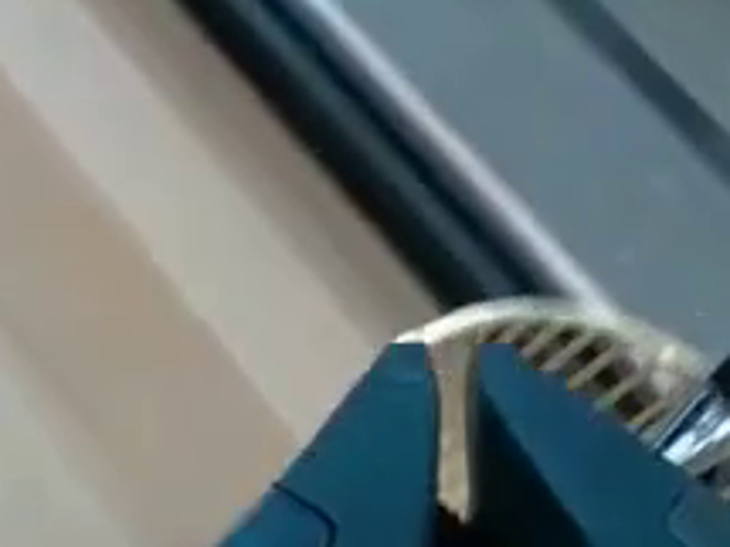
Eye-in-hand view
**Question:** How far does the camera sit from point x=612, y=164? Answer in inches. Roughly is fine. Leave out the unit.
**Answer:** 60

**Question:** 5 in: is point x=269, y=266 farther than that from the camera? True or false?
**Answer:** true

**Question:** Find the depth of point x=483, y=5. Answer in inches. Roughly is fine. Leave out the unit.
**Answer:** 63

**Question:** Tell which is farther away: point x=358, y=239 or point x=636, y=52.
**Answer:** point x=636, y=52

